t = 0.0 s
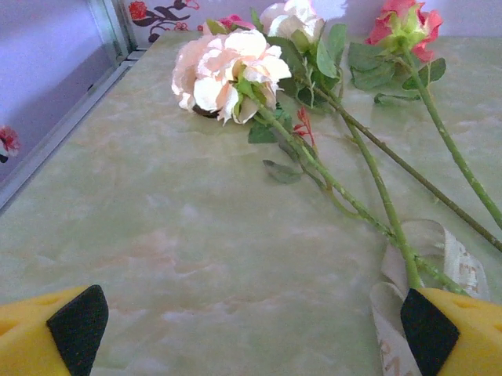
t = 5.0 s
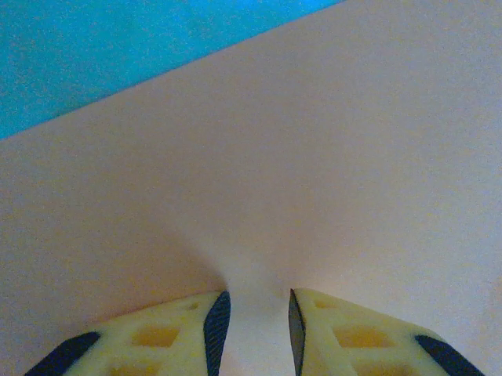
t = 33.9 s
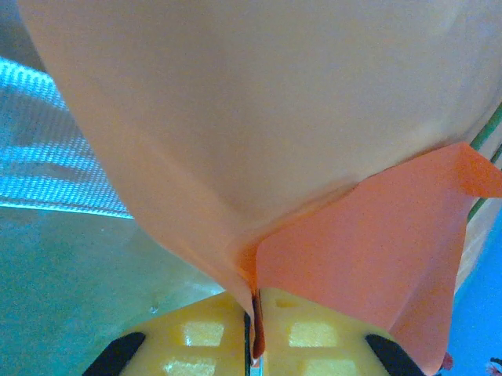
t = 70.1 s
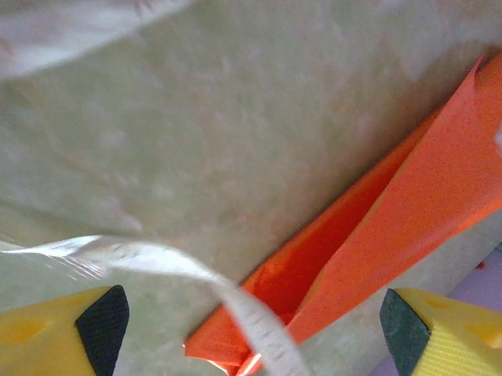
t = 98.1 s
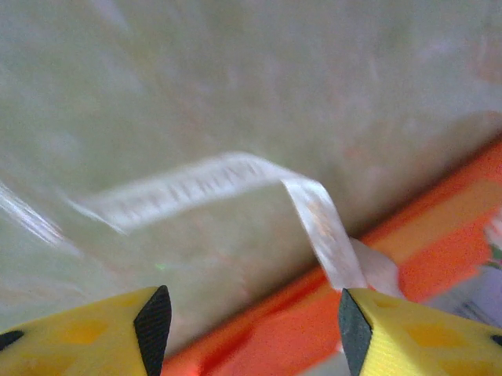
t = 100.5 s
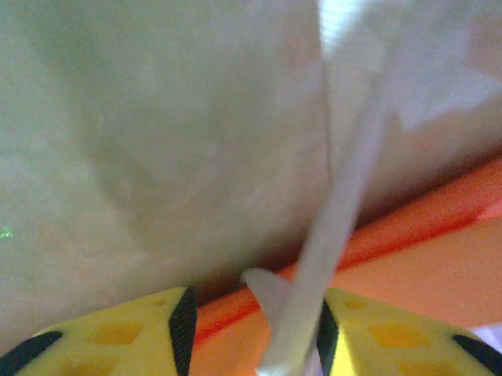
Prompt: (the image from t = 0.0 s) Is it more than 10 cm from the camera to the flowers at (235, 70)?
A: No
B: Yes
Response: B

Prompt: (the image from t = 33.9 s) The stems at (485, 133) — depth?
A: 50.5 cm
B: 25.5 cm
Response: B

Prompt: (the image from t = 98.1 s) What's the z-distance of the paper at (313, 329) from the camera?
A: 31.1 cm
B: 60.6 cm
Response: A

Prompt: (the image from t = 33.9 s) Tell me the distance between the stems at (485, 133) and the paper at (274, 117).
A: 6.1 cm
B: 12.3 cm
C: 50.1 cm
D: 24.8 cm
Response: D

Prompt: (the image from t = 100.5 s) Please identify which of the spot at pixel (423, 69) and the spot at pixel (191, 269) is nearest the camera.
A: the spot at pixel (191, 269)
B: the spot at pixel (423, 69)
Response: B

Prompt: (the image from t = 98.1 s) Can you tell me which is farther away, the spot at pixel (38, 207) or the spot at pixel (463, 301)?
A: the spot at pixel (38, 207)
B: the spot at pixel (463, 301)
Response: B

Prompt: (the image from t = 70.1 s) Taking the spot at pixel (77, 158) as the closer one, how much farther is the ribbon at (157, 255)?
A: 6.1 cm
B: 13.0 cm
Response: A

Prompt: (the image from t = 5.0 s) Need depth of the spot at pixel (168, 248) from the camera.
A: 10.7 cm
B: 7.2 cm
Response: B

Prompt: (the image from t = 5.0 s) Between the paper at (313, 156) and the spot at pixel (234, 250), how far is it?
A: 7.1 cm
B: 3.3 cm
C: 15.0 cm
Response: B

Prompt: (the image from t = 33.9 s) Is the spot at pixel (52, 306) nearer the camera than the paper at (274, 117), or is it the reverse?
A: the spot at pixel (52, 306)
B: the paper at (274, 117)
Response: A

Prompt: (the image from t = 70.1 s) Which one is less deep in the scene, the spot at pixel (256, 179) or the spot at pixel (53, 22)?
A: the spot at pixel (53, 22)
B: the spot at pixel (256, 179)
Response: A

